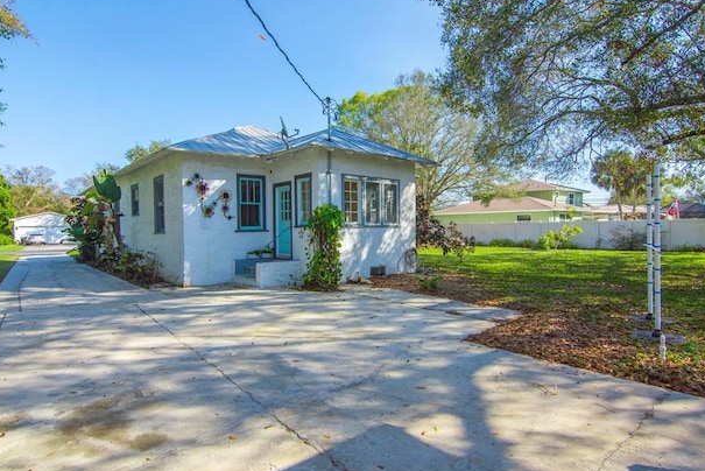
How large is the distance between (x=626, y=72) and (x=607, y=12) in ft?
4.93

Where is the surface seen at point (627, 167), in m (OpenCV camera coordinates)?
(8.30, -2.06, 12.39)

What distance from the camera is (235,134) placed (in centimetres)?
1188

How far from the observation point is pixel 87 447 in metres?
2.77

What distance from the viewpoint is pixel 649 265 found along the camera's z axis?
5465 millimetres

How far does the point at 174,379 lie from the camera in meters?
4.00

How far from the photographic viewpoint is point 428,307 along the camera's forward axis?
7.46m

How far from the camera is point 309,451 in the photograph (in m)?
2.67

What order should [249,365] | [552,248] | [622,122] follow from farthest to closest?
[552,248], [622,122], [249,365]

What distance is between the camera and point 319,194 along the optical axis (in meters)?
9.74

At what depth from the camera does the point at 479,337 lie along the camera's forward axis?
5.43m

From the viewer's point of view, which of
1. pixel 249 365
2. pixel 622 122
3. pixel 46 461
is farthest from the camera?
pixel 622 122

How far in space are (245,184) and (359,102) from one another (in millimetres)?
15641

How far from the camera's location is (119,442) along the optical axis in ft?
9.26

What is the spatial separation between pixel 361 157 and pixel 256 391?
7907 millimetres

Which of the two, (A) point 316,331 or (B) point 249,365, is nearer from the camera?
(B) point 249,365

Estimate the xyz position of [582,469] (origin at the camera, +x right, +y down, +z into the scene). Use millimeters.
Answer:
(1376, 1401, 2481)

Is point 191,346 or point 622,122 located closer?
point 191,346

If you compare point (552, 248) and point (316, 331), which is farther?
point (552, 248)

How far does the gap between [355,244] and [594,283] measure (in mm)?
5874

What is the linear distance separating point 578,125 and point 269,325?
9.51 metres

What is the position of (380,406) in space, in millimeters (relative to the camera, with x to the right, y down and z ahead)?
(228, 1395, 3382)

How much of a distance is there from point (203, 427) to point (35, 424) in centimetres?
130
